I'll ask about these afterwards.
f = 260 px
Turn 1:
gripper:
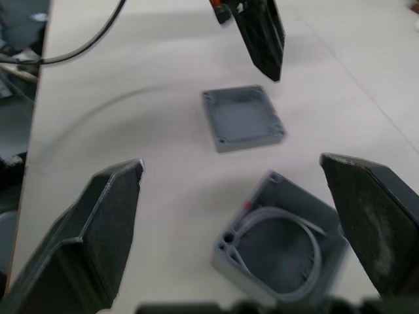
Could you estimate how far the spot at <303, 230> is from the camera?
19.9 cm
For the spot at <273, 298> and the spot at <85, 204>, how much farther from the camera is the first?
9.2 cm
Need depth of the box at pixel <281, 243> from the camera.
19.5 cm
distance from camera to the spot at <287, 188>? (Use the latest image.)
20.2 cm
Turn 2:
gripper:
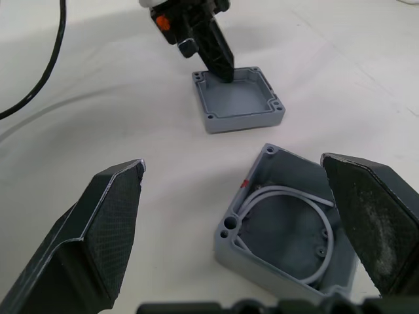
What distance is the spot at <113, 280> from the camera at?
7.1 cm
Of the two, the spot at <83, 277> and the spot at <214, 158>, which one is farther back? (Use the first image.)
the spot at <214, 158>
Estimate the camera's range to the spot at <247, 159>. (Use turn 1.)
24.9 cm
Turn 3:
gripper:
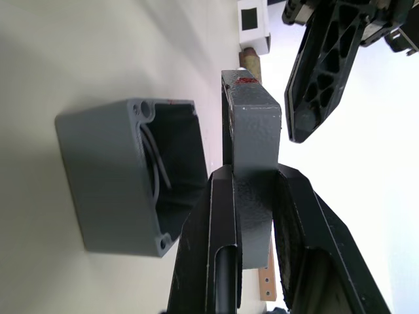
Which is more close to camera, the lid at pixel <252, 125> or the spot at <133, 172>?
the lid at pixel <252, 125>
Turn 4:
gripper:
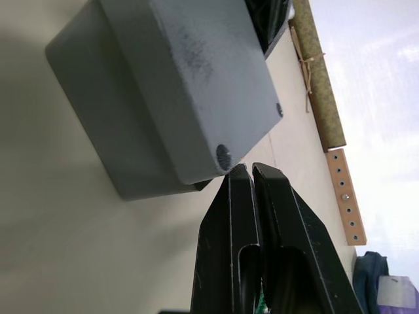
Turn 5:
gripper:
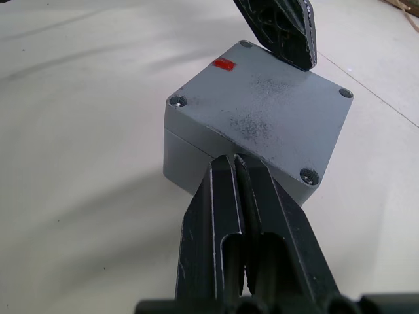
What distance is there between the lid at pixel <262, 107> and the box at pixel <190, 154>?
3.8 cm
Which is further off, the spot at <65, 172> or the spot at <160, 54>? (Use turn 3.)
the spot at <160, 54>
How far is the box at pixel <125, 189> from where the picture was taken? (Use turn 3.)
10.8 cm
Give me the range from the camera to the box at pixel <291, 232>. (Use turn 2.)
17.9 cm
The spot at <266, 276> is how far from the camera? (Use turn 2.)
14.1 cm
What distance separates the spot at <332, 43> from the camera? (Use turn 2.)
34.0 cm
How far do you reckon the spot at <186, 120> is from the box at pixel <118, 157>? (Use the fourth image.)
3.7 cm
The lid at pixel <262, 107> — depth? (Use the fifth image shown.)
11.6 cm
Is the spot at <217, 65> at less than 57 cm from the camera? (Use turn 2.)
yes
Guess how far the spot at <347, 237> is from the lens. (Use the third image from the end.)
6.2 cm
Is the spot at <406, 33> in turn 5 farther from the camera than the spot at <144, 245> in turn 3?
yes
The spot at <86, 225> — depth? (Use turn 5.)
12.6 cm
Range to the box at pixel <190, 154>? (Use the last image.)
11.8 cm
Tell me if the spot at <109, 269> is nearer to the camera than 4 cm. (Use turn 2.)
no
